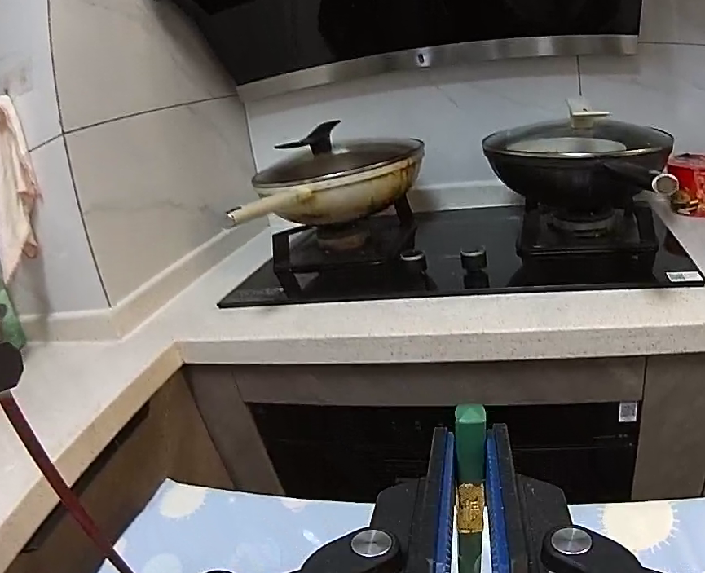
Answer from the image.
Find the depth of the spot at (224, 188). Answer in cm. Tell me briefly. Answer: Approximately 114.2 cm.
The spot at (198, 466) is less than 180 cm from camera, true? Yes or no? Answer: Yes.
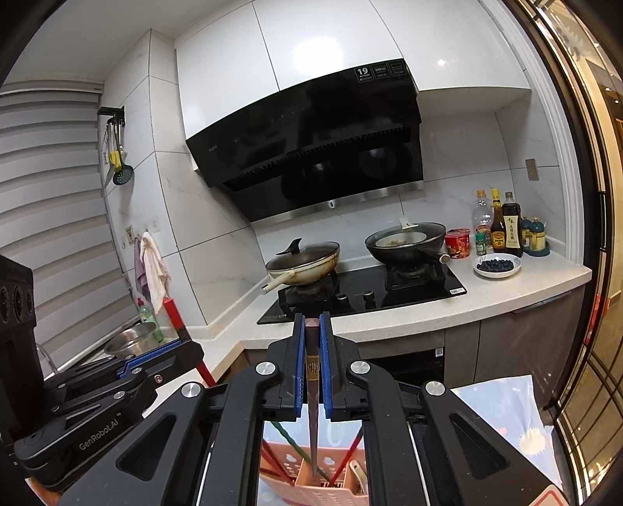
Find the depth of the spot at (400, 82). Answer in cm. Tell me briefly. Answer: Approximately 59.1 cm.
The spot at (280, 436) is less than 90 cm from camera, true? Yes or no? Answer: Yes.
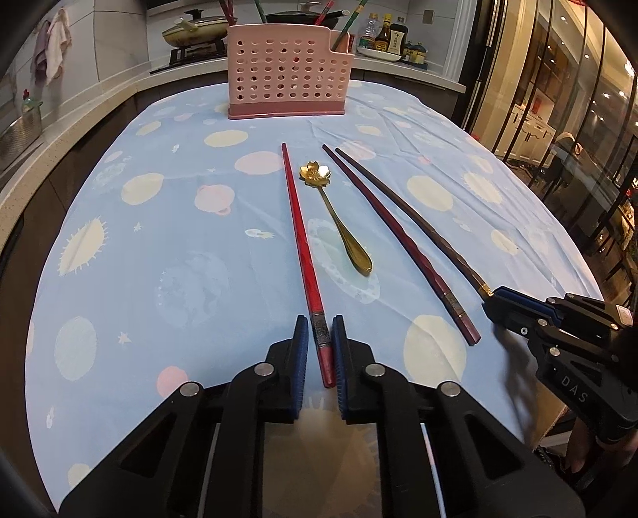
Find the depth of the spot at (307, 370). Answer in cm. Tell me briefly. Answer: Approximately 11.2 cm.
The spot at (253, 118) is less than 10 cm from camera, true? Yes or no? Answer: No.
